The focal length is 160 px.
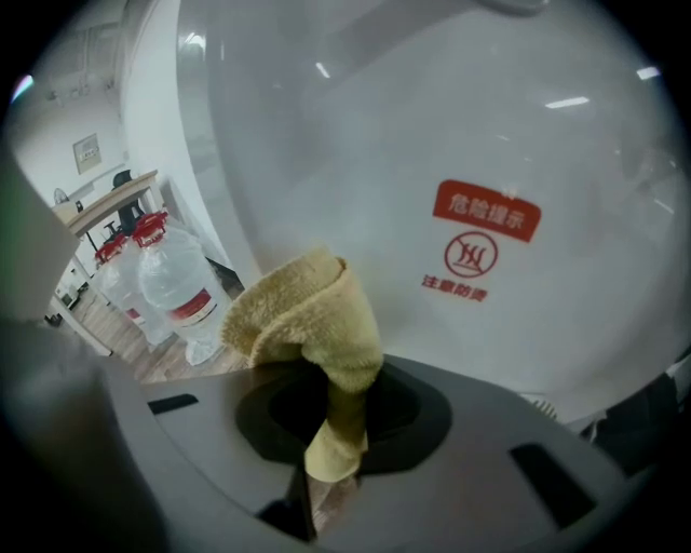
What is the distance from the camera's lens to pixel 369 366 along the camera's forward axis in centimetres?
8.3

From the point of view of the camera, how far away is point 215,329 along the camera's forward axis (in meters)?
0.529

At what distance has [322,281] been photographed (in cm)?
8.2

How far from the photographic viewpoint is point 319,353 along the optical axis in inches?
3.13

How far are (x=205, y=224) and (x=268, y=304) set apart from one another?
0.911m

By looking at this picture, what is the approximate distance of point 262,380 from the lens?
2.49 inches

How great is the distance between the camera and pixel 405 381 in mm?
65

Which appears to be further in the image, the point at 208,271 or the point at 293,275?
the point at 208,271

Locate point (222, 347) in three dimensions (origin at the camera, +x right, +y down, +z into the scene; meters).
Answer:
(-0.505, 0.299, 0.540)

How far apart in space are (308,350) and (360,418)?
0.206 ft

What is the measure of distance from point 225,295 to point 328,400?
2.396ft

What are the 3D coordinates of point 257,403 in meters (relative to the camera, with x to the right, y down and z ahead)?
(-0.035, 0.051, 0.050)

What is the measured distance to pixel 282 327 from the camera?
0.247 ft

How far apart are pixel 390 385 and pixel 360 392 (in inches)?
0.88

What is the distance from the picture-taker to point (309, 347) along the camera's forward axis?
0.079 metres

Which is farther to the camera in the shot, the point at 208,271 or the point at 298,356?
the point at 208,271

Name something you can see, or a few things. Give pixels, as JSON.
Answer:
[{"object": "red warning label", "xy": [487, 210]}, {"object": "white water dispenser", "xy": [432, 142]}]

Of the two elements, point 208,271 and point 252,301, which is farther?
point 208,271
